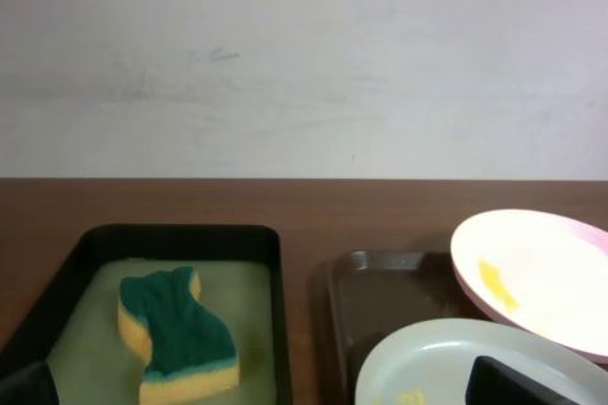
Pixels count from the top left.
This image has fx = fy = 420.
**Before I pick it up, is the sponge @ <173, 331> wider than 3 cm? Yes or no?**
Yes

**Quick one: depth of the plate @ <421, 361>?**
32.0 cm

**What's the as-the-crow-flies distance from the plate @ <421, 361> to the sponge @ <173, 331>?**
18.7 cm

